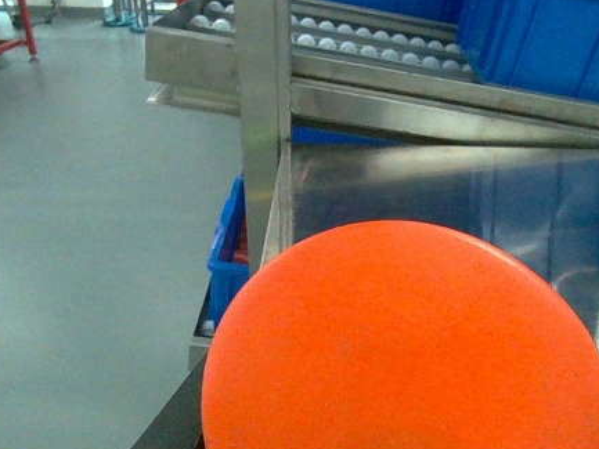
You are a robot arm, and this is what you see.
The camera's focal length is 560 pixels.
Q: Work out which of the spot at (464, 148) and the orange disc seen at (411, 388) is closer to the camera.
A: The orange disc seen at (411, 388)
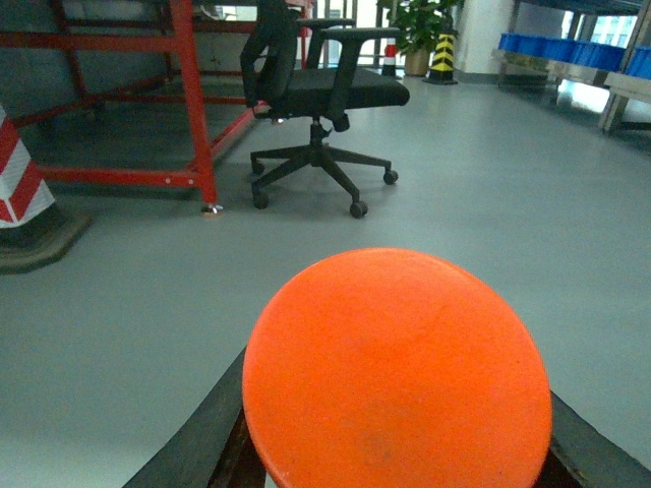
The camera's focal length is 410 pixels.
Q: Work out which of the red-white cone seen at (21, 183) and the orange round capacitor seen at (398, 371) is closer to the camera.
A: The orange round capacitor
